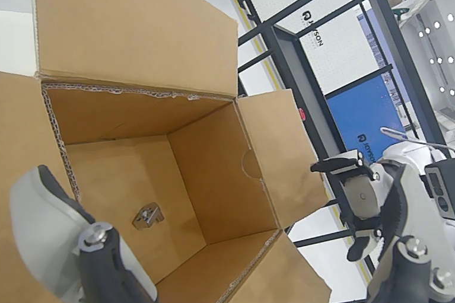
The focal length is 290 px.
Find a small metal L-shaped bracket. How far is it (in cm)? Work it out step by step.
Location: (148, 216)
Endpoints: (132, 224), (161, 209)
Span in pixels = sqrt((161 - 132)^2 + (224 - 209)^2) = 33 px
True span: about 4.8 cm
Distance from the camera = focal length * true span / span in pixels = 290 * 4.8 / 33 = 42.2 cm
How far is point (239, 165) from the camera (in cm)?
47.8
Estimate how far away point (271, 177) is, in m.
0.48
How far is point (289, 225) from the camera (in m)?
0.48
